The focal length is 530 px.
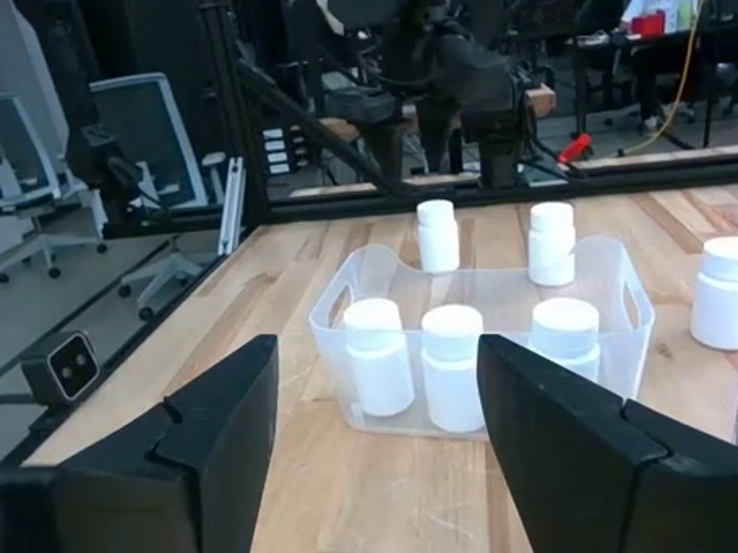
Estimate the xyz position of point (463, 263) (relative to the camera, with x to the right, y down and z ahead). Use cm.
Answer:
(10.1, -1.4, 57.8)

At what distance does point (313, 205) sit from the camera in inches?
31.64

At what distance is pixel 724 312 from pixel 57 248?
4.055 m

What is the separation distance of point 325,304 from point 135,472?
0.314 meters

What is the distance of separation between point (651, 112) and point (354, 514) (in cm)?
404.7

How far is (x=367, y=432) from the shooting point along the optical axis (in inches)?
13.75

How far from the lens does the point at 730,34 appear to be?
348.1cm

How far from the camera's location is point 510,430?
9.1 cm

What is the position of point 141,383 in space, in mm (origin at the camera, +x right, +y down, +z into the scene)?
(-192, 90, 435)

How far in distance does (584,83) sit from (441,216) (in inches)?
139.76

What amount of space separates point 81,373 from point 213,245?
0.401m

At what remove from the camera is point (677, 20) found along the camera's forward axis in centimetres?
344.5

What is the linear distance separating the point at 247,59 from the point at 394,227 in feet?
1.048

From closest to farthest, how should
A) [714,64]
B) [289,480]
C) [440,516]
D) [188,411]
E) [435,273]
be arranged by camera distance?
[188,411] → [440,516] → [289,480] → [435,273] → [714,64]

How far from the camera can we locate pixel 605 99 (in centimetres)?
362.8

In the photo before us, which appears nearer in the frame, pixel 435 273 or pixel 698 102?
pixel 435 273

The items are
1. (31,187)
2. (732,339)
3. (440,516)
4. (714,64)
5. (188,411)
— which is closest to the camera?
(188,411)

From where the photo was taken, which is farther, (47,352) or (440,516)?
(47,352)

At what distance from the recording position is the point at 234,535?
76 mm

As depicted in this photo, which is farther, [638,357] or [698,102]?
[698,102]

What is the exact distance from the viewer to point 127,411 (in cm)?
40.3

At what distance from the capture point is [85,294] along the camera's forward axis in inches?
109.73

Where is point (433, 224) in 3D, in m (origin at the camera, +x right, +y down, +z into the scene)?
(0.064, -0.052, 0.535)
